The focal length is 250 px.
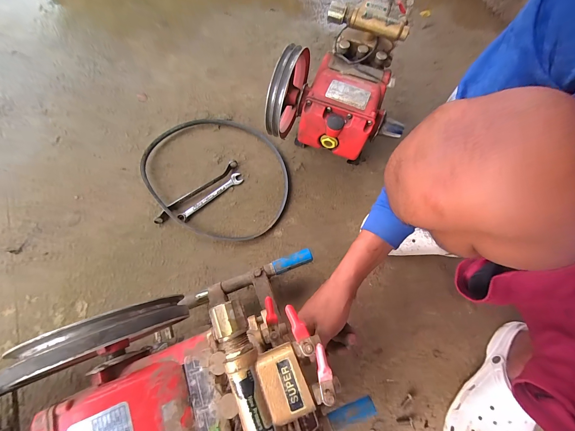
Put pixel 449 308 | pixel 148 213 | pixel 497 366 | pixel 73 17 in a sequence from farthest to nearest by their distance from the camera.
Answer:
pixel 73 17 > pixel 148 213 > pixel 449 308 > pixel 497 366

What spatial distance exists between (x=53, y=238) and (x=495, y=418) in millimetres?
946

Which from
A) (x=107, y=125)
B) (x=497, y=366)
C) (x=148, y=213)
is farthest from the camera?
(x=107, y=125)

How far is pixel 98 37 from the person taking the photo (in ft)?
2.517

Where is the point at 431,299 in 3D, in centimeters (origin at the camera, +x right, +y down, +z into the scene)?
(31.0, 18.1, 53.3)

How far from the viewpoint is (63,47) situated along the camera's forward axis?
735 millimetres

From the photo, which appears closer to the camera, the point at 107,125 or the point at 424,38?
the point at 107,125

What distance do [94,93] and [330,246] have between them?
764 millimetres

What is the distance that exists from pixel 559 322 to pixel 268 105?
0.553 meters

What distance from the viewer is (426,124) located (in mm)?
175

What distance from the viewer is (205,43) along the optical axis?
2.502 feet

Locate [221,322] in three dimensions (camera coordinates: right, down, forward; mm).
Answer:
(-64, 103, 238)

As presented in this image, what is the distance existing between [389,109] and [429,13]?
46.9 centimetres

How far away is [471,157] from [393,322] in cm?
47.2

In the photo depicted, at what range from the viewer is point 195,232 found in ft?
1.828

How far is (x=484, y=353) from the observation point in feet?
1.633

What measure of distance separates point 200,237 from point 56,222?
0.339 m

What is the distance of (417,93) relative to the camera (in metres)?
0.720

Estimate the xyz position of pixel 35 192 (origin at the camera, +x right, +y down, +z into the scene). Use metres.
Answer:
(-0.604, -0.056, 0.596)

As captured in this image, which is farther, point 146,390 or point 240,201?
point 240,201

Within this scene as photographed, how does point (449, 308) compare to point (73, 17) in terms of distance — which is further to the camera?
point (73, 17)

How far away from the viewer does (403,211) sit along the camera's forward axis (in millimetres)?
198

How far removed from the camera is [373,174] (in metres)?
0.627
